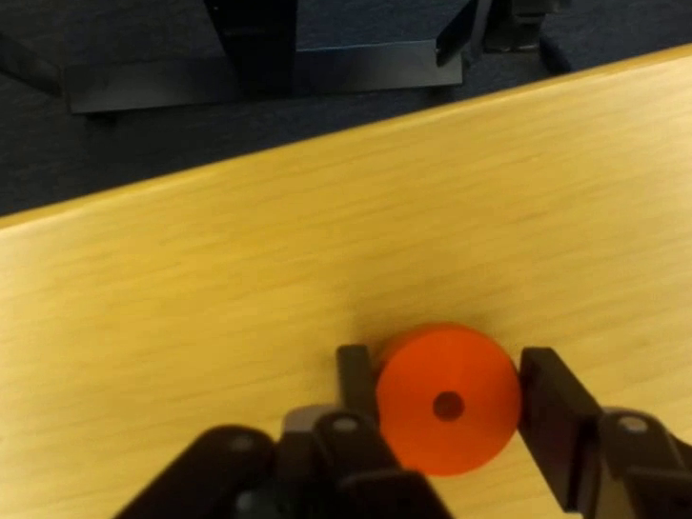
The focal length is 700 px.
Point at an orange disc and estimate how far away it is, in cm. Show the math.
Pixel: (449, 384)
Edges: (438, 324), (460, 474)
Apparent size = sqrt((460 - 438)^2 + (474 - 324)^2) = 152 px
Actual size ≈ 3.6 cm
Distance = focal length * actual size / apparent size = 700 * 3.6 / 152 = 16.6 cm
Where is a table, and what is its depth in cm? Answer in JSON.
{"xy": [90, 349], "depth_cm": 17.8}
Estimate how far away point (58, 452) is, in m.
0.18
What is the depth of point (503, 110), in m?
0.17
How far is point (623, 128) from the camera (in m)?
0.17
